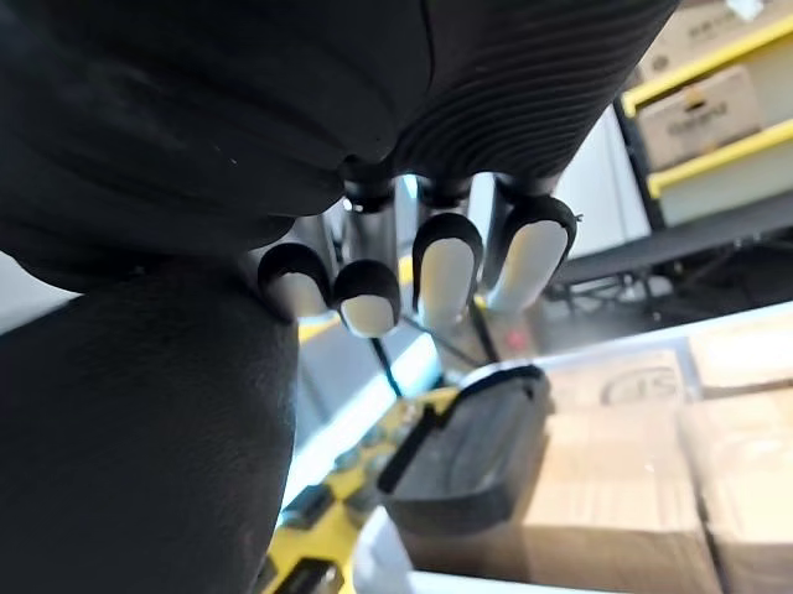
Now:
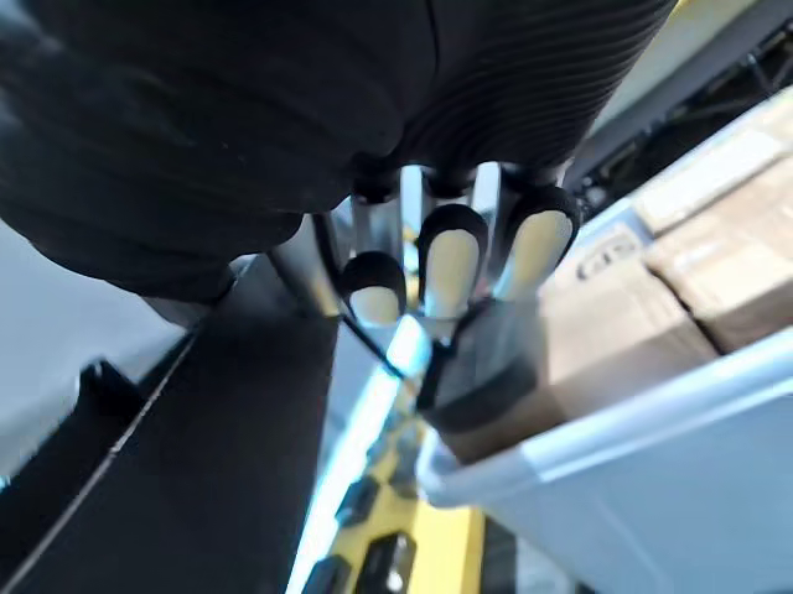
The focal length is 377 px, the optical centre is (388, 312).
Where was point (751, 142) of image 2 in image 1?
out of view
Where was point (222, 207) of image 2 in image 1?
on the gripper
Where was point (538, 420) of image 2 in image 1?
[496, 555]
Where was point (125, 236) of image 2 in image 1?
on the gripper
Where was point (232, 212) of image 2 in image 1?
on the gripper
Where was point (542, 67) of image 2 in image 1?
on the gripper
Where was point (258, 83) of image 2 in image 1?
on the gripper
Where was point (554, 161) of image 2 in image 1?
on the gripper
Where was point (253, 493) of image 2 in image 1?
out of view
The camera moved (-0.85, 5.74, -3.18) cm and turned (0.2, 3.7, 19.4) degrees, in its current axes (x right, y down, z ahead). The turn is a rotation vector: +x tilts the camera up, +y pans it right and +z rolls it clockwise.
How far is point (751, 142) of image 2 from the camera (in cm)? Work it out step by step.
In image 1: out of view, so can't triangulate
Estimated depth ≈ 34.6 cm
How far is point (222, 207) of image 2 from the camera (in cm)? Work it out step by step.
In image 1: it moves with the camera, so can't triangulate
Estimated depth ≈ 6.6 cm
